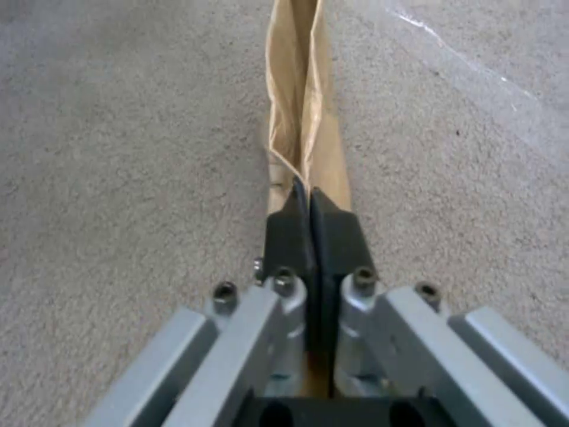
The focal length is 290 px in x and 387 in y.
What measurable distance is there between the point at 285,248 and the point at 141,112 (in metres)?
0.134

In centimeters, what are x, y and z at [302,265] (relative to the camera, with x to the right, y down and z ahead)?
(0.5, 1.3, 9.9)

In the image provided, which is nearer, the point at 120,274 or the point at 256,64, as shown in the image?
the point at 120,274

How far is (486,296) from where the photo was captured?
0.143 metres

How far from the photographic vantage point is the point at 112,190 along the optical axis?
6.36 inches

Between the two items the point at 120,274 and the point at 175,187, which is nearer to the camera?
the point at 120,274

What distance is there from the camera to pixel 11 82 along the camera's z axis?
0.629ft

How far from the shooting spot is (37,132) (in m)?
0.176

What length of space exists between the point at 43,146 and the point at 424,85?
0.249 m

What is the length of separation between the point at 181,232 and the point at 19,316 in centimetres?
7.7

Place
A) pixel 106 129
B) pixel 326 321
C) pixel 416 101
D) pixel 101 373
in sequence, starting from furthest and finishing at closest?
pixel 416 101
pixel 106 129
pixel 101 373
pixel 326 321

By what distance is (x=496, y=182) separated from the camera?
172 millimetres

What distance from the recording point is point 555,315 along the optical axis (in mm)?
141

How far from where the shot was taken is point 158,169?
0.169 m

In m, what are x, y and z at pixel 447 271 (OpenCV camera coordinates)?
(0.082, 0.021, 0.149)

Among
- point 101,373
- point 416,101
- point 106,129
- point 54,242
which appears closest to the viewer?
point 101,373

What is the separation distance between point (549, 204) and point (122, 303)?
23.4cm

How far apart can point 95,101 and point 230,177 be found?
0.100 metres

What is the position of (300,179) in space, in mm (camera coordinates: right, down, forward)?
(7, -14, 149)

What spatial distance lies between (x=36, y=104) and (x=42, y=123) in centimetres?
1.5

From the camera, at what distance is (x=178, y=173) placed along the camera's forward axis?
0.555ft

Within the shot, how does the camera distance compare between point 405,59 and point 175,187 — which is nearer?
point 175,187

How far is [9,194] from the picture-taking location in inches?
6.18
